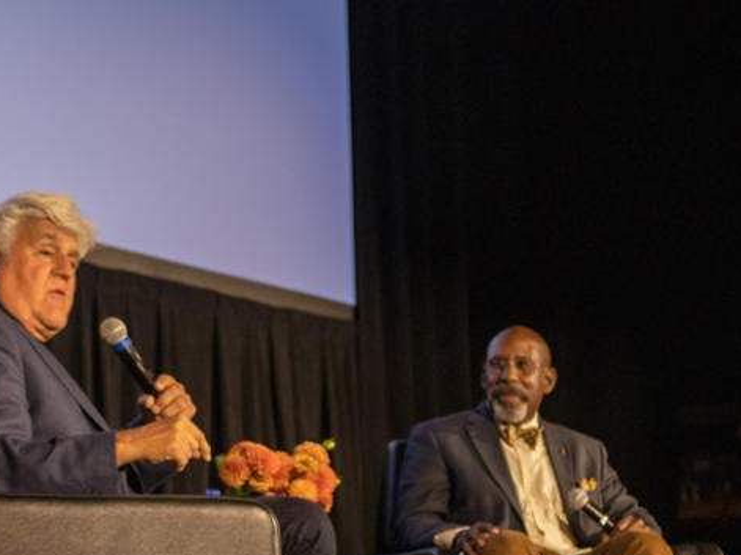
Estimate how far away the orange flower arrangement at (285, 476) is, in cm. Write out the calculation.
Opposite edges: (218, 476), (338, 476)
Physical span: about 27.1 cm
Apparent span = 338 - 218 = 120 px
Focal length: about 1420 px
Depth = focal length * physical span / apparent span = 1420 * 27.1 / 120 = 320.7 cm
